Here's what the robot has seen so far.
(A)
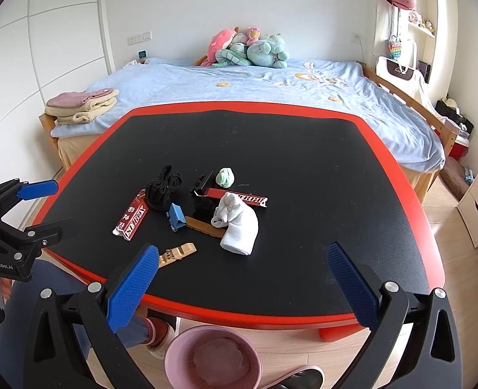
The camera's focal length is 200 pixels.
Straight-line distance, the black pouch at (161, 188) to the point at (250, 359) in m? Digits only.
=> 0.481
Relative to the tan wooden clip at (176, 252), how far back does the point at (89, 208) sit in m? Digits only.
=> 0.057
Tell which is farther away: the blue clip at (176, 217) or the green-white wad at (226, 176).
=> green-white wad
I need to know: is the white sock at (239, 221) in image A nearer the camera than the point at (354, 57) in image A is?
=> yep
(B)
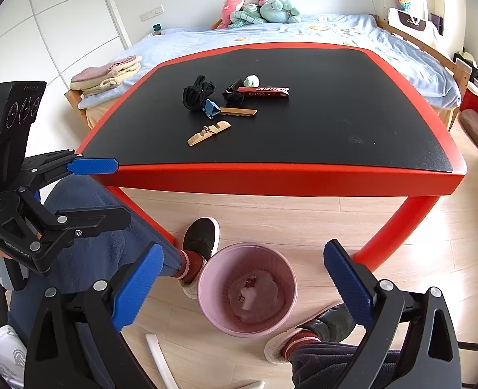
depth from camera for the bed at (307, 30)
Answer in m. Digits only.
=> 0.811
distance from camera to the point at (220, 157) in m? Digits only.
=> 0.227
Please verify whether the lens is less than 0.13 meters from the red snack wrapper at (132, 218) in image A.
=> nope
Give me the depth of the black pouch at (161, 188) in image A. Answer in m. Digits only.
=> 0.258
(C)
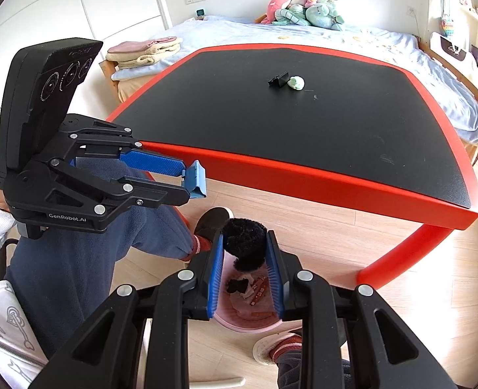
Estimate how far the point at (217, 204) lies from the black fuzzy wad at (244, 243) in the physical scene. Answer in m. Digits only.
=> 0.663
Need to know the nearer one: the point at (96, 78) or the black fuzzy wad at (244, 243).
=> black fuzzy wad at (244, 243)
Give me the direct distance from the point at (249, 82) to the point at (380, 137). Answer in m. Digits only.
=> 0.250
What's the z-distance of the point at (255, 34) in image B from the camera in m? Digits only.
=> 0.836
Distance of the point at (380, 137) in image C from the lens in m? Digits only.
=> 0.213
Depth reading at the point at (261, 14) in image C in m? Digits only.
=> 1.173
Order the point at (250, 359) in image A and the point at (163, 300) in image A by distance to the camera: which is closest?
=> point at (163, 300) in image A
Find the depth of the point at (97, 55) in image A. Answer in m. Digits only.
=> 1.194
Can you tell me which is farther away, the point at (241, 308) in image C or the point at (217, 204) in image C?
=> point at (217, 204) in image C
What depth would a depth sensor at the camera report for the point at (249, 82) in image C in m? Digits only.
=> 0.340
